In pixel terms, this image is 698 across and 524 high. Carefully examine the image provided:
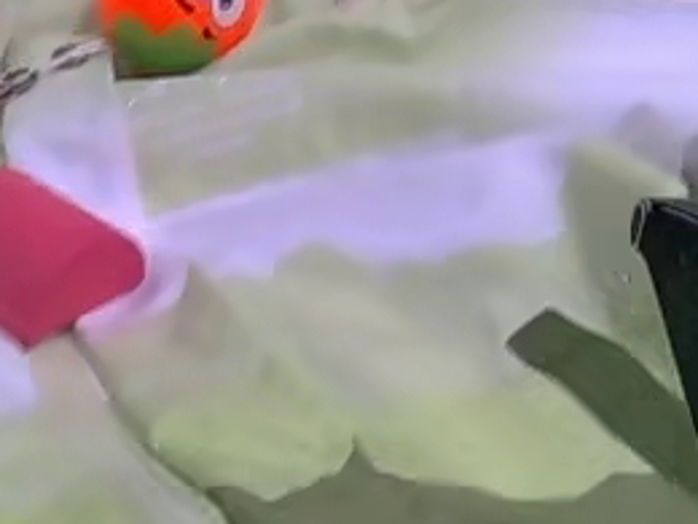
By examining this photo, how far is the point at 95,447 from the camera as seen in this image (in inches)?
9.42

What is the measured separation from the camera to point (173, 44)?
0.400 meters

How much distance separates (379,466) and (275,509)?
29mm

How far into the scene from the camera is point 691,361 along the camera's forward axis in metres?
0.103

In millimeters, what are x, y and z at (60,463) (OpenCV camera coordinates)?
(-63, 44, 232)

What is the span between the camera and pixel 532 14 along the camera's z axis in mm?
414

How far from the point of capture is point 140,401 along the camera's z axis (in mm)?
253

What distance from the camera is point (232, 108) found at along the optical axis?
0.379 meters

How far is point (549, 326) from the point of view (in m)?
0.287

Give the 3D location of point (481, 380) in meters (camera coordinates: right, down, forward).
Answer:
(0.031, 0.028, 0.272)

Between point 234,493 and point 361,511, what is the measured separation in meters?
0.026

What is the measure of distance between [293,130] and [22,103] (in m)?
0.098

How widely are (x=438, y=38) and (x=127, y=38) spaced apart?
0.121m

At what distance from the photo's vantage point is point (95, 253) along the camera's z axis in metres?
0.282

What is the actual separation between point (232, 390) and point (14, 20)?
240mm

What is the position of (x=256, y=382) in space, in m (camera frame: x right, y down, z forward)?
(-0.023, 0.029, 0.264)

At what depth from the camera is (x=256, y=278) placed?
30.4 centimetres
